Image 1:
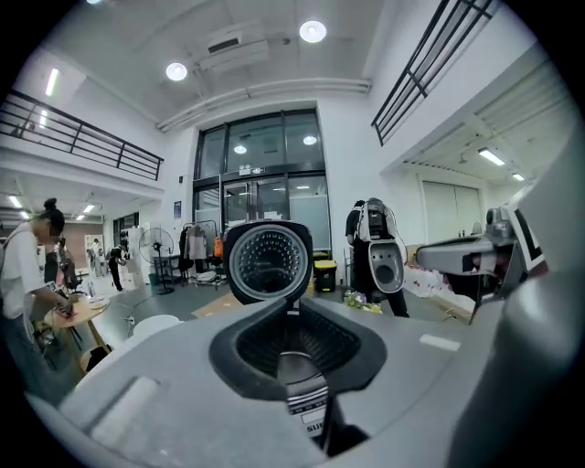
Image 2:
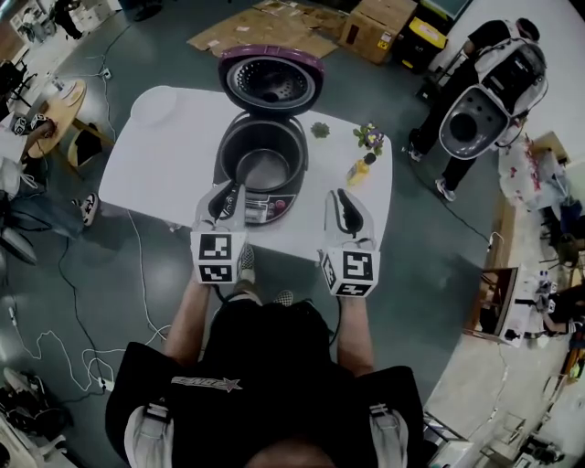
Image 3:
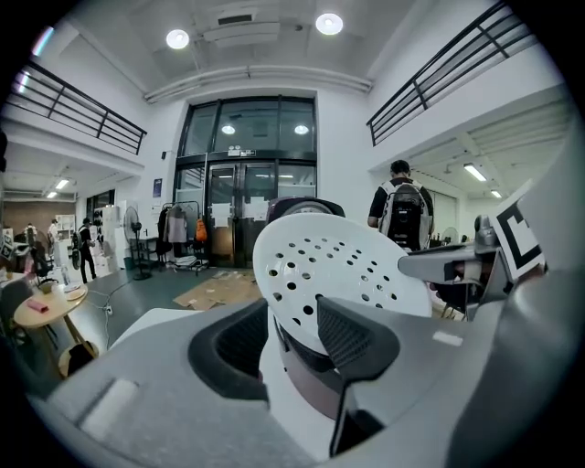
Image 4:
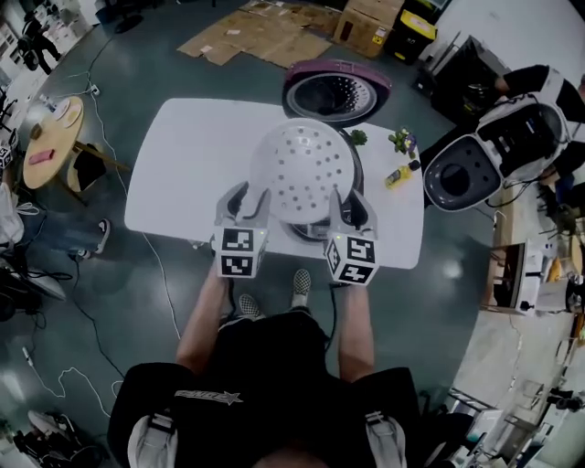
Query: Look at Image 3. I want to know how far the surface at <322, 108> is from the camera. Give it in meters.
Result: 2.55
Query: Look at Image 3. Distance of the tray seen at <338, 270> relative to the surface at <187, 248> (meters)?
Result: 3.95
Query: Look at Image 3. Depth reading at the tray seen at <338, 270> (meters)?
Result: 0.15
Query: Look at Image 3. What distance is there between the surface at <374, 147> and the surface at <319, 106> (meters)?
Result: 1.62
